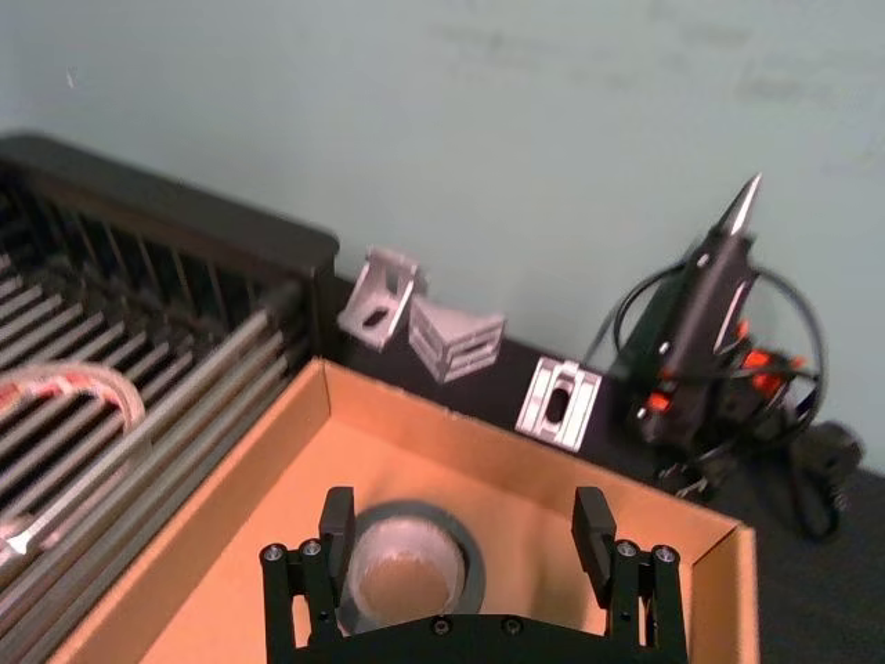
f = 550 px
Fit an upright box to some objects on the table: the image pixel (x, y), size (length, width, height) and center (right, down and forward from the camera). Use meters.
silver metal bracket: [451, 343]; [0.054, 0.029, 0.025]; [0.004, 0.005, 0.303] m

